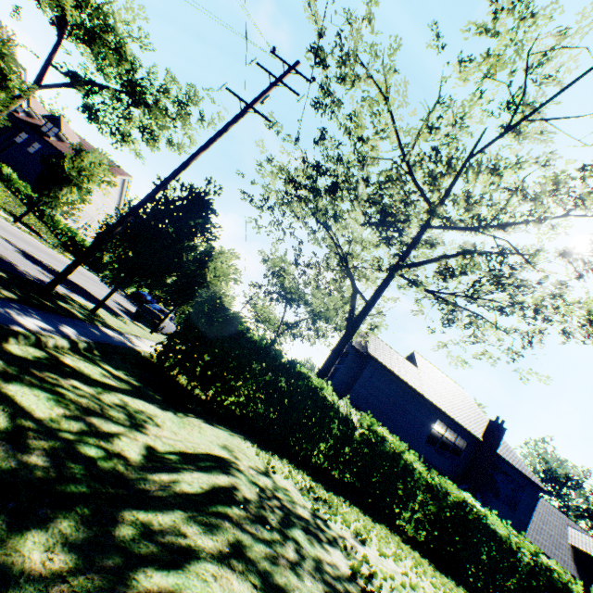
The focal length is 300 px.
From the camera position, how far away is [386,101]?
32.3ft

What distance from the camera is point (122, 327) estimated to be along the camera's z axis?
1264 cm

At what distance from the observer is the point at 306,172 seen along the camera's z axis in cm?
1345

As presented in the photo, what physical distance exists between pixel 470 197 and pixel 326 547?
33.4 feet

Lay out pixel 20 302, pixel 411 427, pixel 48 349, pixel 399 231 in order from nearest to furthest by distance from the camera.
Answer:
pixel 48 349 < pixel 20 302 < pixel 399 231 < pixel 411 427

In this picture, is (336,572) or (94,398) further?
(94,398)

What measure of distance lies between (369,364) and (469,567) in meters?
12.1

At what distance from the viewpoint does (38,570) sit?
190cm

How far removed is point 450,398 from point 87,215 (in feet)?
159

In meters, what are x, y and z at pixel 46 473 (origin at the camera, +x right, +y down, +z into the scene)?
(-2.30, 1.62, 2.73)

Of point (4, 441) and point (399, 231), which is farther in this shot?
point (399, 231)

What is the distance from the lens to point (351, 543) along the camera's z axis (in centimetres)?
537

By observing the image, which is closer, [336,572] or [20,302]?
[336,572]

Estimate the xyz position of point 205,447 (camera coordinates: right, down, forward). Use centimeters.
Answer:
(-177, 293, 576)

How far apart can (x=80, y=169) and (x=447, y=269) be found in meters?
22.1

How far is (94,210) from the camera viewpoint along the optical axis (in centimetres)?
4138

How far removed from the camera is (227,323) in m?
10.8

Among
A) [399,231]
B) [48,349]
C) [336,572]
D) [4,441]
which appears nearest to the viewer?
[4,441]

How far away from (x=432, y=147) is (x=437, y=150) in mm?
879

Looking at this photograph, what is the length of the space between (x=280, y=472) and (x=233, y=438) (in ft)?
4.52

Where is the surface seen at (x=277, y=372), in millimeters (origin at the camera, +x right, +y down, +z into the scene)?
(-674, 2678, 10516)

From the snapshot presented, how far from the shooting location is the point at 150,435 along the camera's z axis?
502 centimetres

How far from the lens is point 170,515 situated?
3.05 metres
